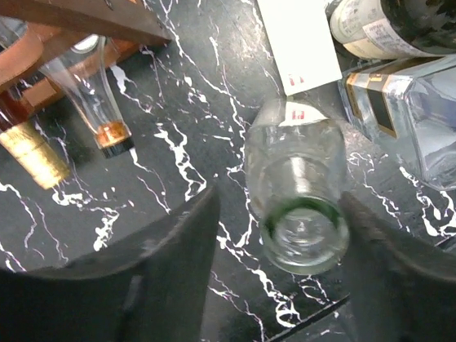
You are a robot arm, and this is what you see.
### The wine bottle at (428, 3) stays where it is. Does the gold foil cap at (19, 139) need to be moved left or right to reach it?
Right.

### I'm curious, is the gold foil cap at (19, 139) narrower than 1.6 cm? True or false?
False.

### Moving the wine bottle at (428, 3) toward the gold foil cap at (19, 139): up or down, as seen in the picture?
Down.

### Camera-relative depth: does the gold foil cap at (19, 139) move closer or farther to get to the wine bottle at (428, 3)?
Closer.

